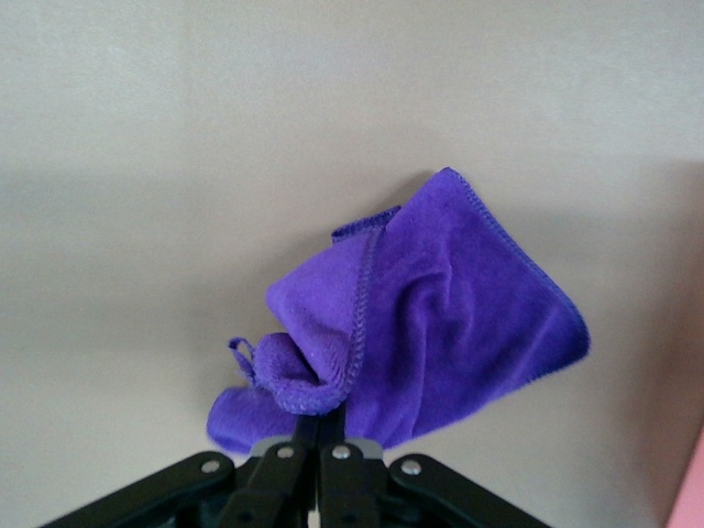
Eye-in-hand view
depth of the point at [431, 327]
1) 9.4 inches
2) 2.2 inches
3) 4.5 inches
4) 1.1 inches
1

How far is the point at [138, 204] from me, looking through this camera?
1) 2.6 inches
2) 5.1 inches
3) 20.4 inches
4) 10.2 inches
4

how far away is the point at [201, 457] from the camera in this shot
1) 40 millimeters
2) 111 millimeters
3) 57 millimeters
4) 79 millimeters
2

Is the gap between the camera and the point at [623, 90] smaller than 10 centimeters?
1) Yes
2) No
2

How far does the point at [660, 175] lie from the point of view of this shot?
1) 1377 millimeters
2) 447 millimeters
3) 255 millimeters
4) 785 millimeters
3

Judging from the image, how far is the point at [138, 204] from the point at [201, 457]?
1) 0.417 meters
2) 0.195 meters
2

